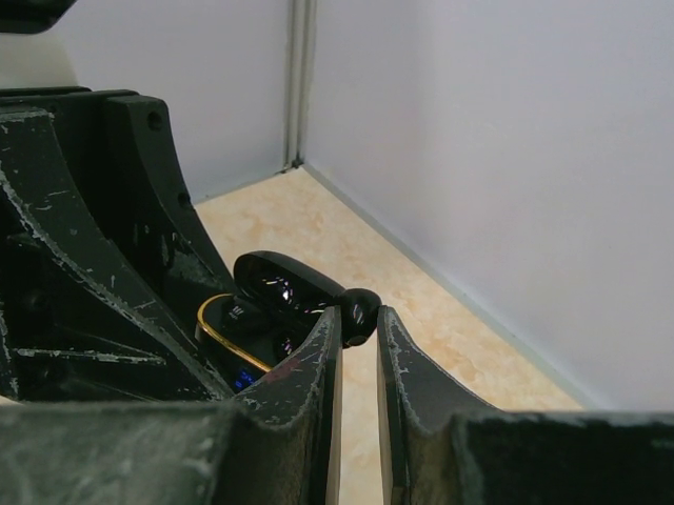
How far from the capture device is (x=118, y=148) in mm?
175

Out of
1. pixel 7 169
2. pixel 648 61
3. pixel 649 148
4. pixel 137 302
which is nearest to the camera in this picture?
pixel 7 169

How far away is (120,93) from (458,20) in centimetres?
47.2

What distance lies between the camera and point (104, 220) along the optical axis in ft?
0.603

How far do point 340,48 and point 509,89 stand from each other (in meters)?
0.292

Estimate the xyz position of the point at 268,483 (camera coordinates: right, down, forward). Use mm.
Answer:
(-7, 25, 50)

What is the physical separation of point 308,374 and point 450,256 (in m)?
0.617

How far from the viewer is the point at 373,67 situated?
2.165 ft

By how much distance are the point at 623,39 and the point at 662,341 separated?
1.074 feet

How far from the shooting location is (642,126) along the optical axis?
0.421 meters

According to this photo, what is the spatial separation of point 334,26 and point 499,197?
0.361 metres

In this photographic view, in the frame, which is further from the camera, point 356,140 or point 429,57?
point 356,140

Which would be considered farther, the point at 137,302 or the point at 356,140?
the point at 356,140

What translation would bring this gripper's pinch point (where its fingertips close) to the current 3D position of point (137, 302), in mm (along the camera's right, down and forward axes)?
(-72, -5, 2)

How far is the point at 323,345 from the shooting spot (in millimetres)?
107

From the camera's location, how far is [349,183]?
80.0 centimetres

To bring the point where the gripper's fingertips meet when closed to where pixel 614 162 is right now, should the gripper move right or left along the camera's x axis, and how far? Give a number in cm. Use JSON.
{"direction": "right", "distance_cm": 28.2}

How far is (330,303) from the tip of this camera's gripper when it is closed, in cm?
1.2

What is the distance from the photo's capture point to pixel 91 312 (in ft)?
0.515

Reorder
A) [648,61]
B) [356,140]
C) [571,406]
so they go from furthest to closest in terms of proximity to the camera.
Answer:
1. [356,140]
2. [571,406]
3. [648,61]

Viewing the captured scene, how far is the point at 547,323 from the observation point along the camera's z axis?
593mm

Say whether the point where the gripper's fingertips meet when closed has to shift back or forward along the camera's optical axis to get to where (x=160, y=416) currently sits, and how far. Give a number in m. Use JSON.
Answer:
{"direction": "back", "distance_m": 0.114}

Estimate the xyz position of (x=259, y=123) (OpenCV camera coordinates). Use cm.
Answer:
(-13.1, -22.2, 79.9)

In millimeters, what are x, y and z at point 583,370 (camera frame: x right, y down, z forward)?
(328, 157, 574)

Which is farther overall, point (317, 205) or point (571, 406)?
point (317, 205)

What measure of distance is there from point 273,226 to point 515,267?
36.7 cm

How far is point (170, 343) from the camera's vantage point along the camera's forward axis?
0.504 ft
